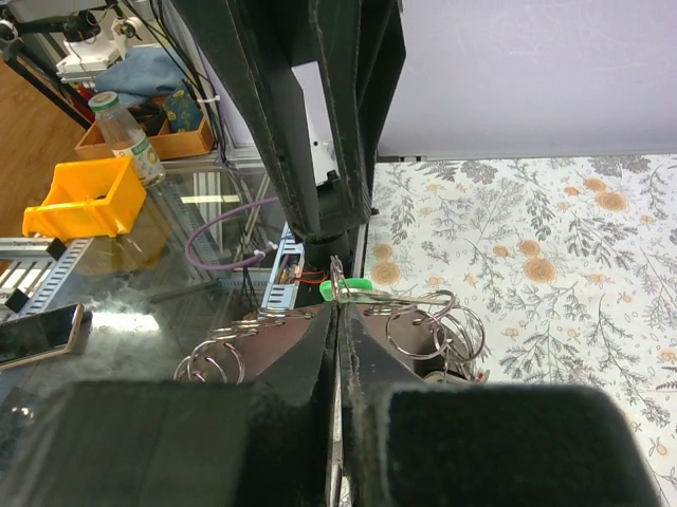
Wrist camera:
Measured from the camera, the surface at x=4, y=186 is 1695 millimetres away.
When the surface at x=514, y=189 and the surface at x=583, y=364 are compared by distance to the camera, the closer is the surface at x=583, y=364.
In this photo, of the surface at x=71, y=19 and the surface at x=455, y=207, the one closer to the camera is the surface at x=455, y=207.
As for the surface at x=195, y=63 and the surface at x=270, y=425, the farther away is the surface at x=195, y=63.
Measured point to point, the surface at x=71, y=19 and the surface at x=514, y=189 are 1206 millimetres apart.
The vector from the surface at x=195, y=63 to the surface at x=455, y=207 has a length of 494 millimetres.
